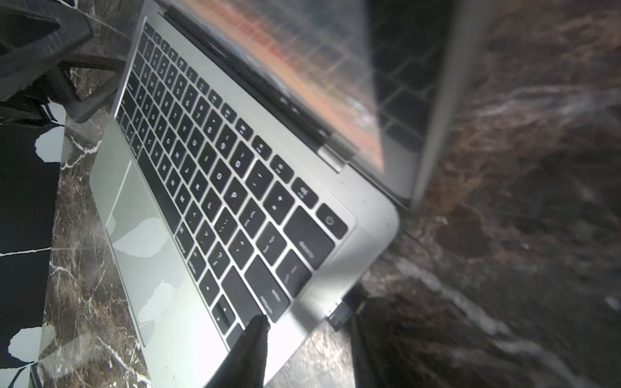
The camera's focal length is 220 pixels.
Guess how far the small black receiver near x=341, y=312 is from the lens. Use a full sentence.
The small black receiver near x=341, y=312 lies at roughly 101 millimeters from the camera.
My fingers vs the small black receiver near x=341, y=312: how far apart, left to right? Use a full sentence.
The left/right displacement of the small black receiver near x=341, y=312 relative to the tool tip is 15 millimeters to the right.
